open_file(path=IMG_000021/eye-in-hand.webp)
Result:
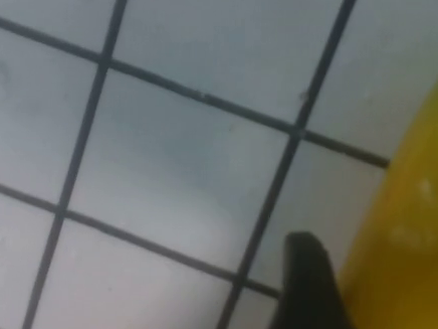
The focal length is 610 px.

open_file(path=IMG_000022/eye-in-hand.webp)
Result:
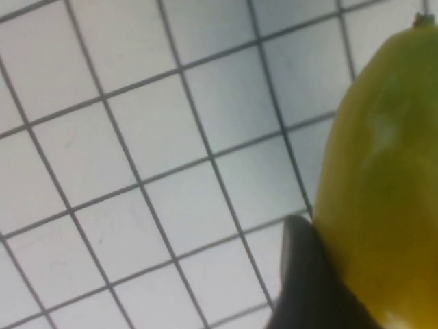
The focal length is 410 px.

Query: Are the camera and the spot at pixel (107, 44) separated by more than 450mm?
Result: No.
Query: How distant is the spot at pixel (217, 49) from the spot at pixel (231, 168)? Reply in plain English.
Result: It comes to 62mm.
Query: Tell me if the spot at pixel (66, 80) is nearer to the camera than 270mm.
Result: Yes.
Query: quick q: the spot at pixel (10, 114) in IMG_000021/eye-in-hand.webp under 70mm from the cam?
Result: No.
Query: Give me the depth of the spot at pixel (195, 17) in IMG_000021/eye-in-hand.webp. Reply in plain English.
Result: It's roughly 140mm from the lens.
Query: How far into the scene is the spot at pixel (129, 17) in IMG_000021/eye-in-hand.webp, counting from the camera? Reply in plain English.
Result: 142mm, roughly.
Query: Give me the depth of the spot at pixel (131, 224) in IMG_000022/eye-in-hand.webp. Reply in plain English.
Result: Maybe 227mm.
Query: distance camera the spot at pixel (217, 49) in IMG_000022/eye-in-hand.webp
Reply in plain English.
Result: 206mm, roughly.
